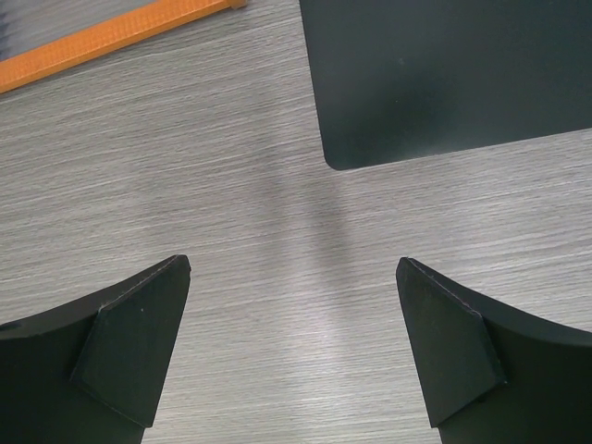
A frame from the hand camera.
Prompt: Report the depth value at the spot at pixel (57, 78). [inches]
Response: approx. 12.2in

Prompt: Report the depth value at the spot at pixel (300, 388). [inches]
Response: approx. 11.3in

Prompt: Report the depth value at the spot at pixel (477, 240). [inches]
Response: approx. 10.5in

